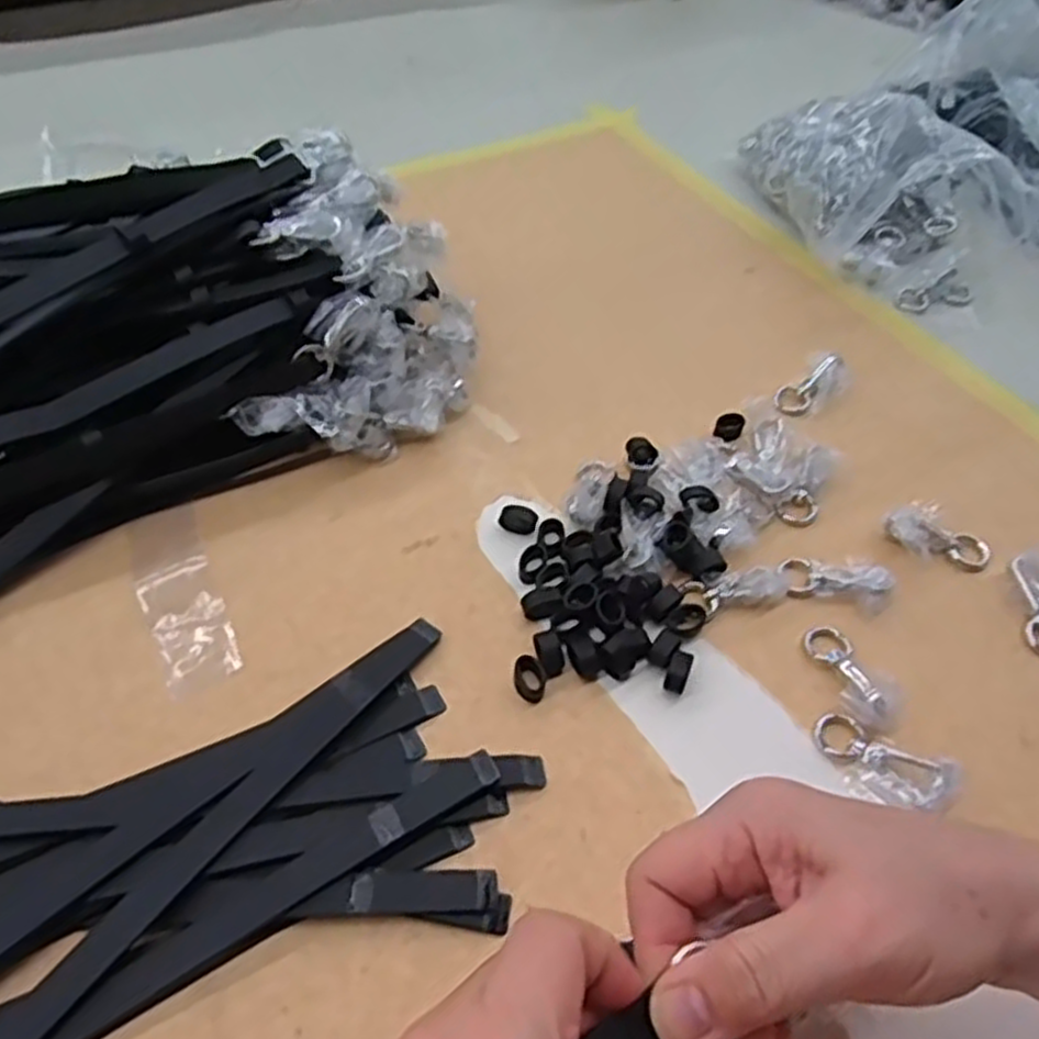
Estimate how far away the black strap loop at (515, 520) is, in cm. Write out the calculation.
Edges: (499, 514), (536, 525)
Actual span ≈ 2.1 cm
Span in the image = sqrt((536 - 499)^2 + (525 - 514)^2) = 39 px
Focal length ≈ 830 px
Distance = focal length * actual span / span in the image = 830 * 2.1 / 39 = 44.7 cm
